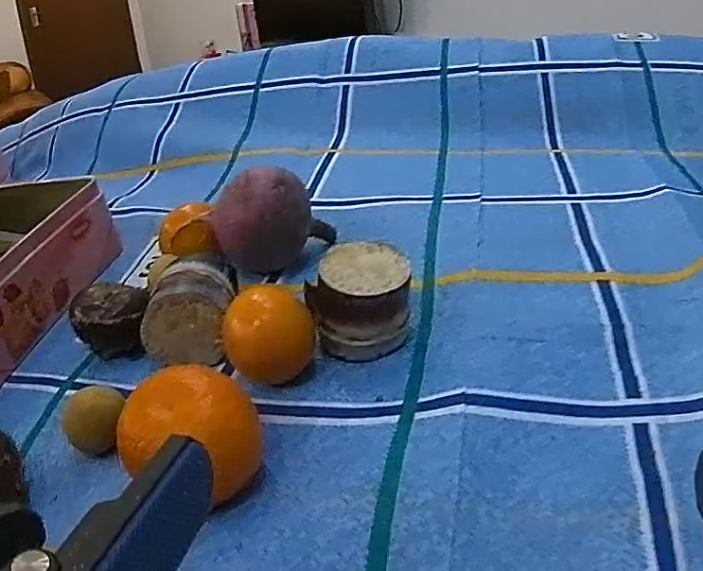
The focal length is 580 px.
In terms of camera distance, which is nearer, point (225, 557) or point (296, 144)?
point (225, 557)

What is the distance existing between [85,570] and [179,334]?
158 millimetres

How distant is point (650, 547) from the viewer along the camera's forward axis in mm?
131

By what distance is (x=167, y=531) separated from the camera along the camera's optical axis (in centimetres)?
9.4

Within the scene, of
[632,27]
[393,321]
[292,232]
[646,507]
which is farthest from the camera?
[632,27]

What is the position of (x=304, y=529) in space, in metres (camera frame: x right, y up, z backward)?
(-0.016, -0.070, -0.158)

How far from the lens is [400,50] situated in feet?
1.425

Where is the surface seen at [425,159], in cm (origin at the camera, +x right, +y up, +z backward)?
(4.8, 8.4, -37.7)

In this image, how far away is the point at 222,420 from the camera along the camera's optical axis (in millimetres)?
168

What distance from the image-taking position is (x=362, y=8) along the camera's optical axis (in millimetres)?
1752

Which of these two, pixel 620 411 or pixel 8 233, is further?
pixel 8 233

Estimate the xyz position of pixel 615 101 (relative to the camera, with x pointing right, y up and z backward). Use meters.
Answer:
(0.184, 0.132, -0.368)

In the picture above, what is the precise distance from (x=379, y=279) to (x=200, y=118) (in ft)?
1.043

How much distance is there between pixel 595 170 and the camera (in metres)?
0.327

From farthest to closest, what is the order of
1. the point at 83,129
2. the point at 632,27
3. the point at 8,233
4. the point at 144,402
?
the point at 632,27 > the point at 83,129 > the point at 8,233 > the point at 144,402

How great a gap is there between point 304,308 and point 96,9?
4552 millimetres

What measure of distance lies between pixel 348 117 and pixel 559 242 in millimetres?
222

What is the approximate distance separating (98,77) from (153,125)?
4.211m

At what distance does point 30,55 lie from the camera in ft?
11.825

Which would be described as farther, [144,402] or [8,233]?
[8,233]

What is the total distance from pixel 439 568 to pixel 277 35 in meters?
2.359

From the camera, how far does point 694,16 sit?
1.042 m

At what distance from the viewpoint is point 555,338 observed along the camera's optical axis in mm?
207
